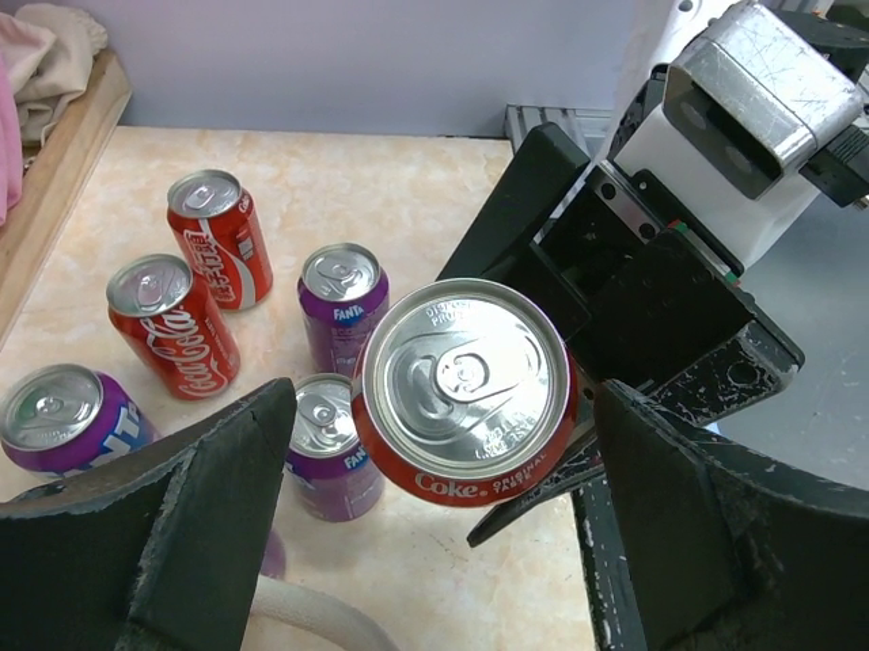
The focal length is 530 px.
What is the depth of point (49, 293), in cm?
47.4
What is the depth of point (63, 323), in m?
0.457
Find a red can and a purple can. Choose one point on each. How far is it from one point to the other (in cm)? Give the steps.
Red can: pixel (212, 217), depth ≈ 38.8 cm
Purple can: pixel (340, 482), depth ≈ 31.0 cm
Offset in the image plane ≈ 20.3 cm
Depth offset = 38.8 - 31.0 = 7.8 cm
Total distance = sqrt(offset in the image plane^2 + depth offset^2) = sqrt(20.3^2 + 7.8^2) = 21.7 cm
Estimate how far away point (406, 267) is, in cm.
52.2
